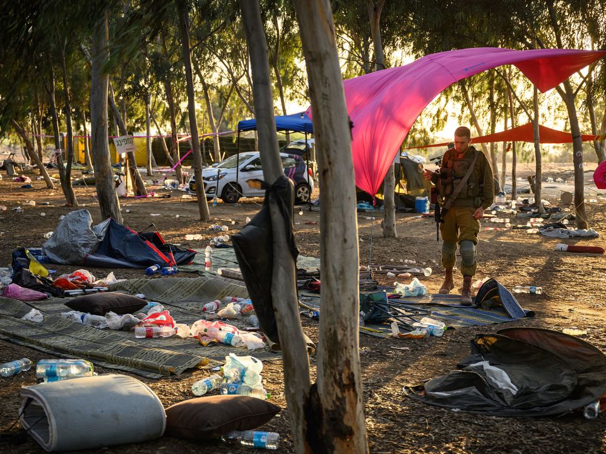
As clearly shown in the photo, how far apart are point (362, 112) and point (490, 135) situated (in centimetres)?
1448

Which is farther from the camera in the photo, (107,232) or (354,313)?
(107,232)

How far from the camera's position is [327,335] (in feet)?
10.1

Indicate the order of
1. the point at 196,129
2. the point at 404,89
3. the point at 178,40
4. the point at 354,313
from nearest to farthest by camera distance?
1. the point at 354,313
2. the point at 404,89
3. the point at 196,129
4. the point at 178,40

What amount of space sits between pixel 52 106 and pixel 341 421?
16948mm

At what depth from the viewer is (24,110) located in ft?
9.65

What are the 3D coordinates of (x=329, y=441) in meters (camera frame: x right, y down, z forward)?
(0.12, 1.00, 3.09)

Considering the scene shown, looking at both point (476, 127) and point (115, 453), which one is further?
point (476, 127)

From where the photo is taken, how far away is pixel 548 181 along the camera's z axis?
4655cm

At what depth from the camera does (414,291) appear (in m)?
7.99

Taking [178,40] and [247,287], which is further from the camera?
[178,40]

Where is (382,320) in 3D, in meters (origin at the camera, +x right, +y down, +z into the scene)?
(0.80, 0.93, 6.63)

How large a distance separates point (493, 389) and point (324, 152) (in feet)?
7.72

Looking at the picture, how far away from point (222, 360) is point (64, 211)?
45.5 feet

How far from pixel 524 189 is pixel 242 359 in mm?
32144

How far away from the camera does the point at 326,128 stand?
2.98m

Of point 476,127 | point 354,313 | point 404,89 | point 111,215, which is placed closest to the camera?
point 354,313

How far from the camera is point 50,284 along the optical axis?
7.96 meters

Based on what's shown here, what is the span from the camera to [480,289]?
7263 mm

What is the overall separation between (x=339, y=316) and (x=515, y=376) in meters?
2.14

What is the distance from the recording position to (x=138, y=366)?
5.00 m

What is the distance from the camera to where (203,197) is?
15.8 metres

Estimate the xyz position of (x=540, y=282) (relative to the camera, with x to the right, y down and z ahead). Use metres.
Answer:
(3.31, 0.78, 9.18)
